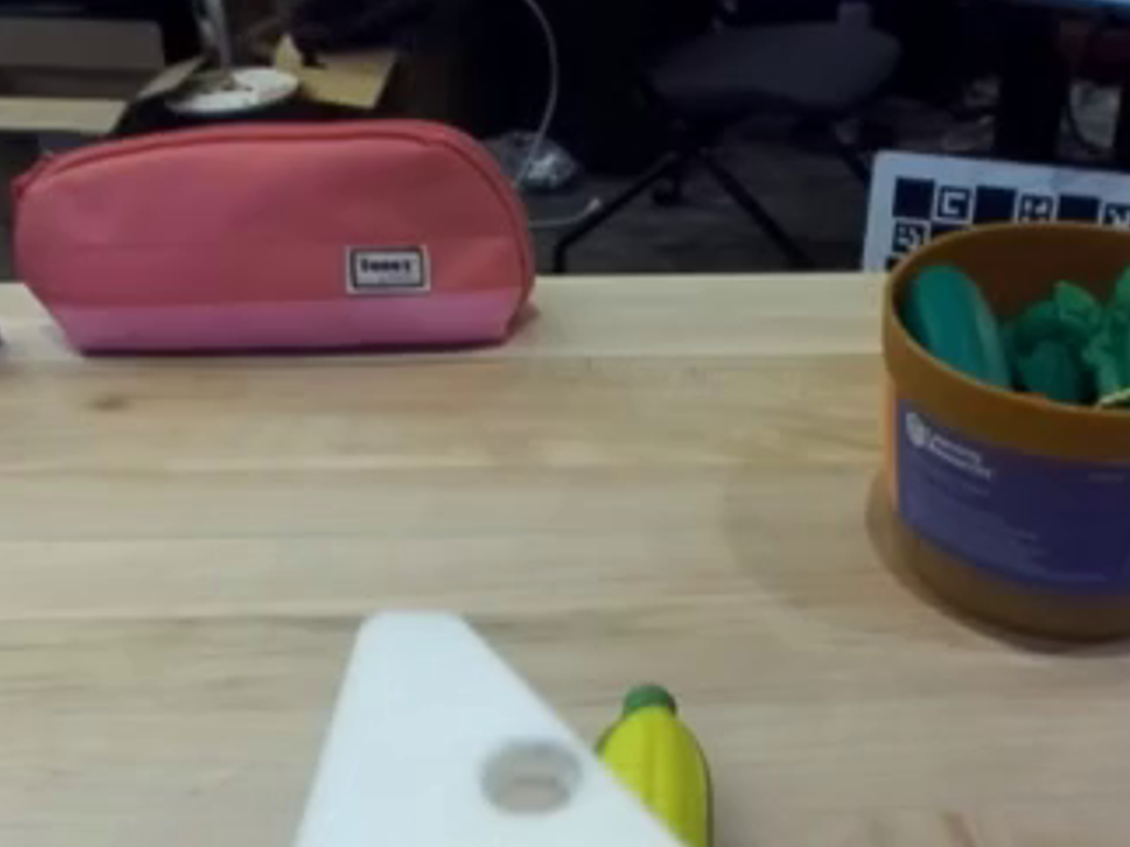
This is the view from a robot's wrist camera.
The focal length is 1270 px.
How wide is the pink pouch located at (x=271, y=239), for grasping purposes? Answer in a sentence.
To fit around the pink pouch located at (x=271, y=239), the fingers should spread 0.109 m.
Estimate depth: the pink pouch located at (x=271, y=239). Answer in a sentence.
The depth of the pink pouch located at (x=271, y=239) is 0.601 m.
How much length does the pink pouch located at (x=271, y=239) have? Answer in a sentence.
Measured along its longest side, the pink pouch located at (x=271, y=239) is about 0.242 m.
Along the viewing direction, how far away is the brown bucket located at (x=1086, y=442)? Answer in a sentence.
From the viewpoint of this photo, the brown bucket located at (x=1086, y=442) is 0.375 m away.
